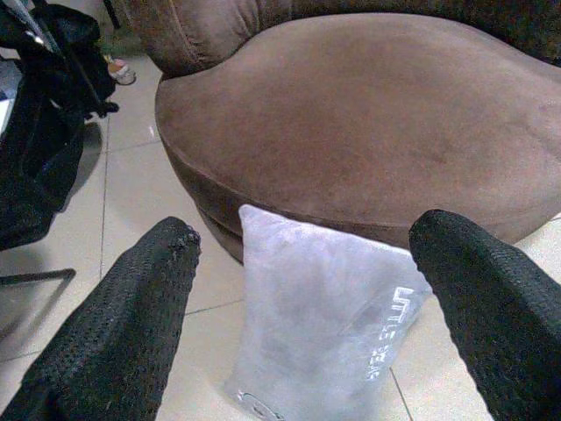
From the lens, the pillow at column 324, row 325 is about 466 mm away.
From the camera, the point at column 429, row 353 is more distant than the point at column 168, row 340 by 618 mm.
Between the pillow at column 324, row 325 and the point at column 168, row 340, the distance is 410 mm.
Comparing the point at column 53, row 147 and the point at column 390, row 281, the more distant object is the point at column 53, row 147.
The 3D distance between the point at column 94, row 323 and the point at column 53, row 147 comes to 1065 mm.
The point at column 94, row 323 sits 61 mm from the camera.
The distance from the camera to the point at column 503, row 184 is 474 mm.
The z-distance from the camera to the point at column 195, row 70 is 635 mm.
